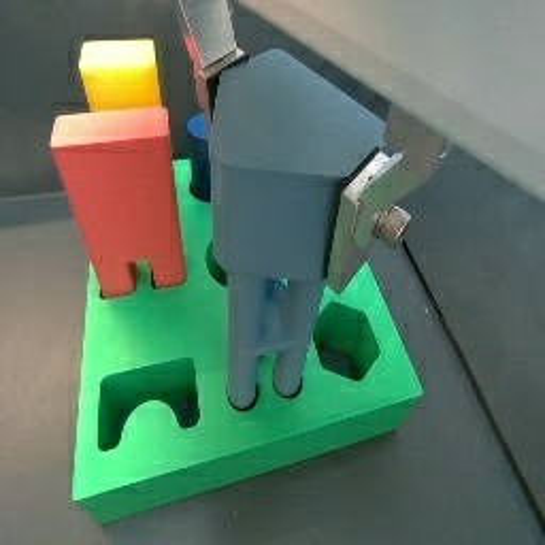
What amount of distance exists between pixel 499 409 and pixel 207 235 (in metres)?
0.269

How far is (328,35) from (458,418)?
28.5 centimetres

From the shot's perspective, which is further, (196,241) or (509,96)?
(196,241)

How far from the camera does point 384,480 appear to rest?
0.823 feet

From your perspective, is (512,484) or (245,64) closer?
(245,64)

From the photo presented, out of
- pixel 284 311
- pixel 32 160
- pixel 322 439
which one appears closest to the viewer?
pixel 284 311

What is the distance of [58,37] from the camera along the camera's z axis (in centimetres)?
31.5

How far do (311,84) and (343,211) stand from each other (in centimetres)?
5.3

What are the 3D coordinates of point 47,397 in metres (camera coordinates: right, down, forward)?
(-0.174, 0.074, 0.261)

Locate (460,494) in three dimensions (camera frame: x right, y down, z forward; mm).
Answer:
(148, 127, 250)

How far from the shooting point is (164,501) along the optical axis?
0.738 feet

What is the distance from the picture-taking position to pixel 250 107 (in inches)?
4.94

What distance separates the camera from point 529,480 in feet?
0.819

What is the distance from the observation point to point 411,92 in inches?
2.81

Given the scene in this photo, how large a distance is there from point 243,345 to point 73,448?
161mm

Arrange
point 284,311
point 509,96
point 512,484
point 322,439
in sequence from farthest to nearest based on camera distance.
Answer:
point 512,484, point 322,439, point 284,311, point 509,96

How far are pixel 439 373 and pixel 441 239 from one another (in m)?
0.108

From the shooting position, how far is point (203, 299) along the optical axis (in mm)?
259

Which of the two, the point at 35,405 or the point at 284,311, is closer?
the point at 284,311

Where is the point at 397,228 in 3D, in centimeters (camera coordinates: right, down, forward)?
(4.4, -1.1, 11.2)

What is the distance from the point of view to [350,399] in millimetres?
227

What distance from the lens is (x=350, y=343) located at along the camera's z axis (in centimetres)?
29.0

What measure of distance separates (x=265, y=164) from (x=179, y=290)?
0.561ft
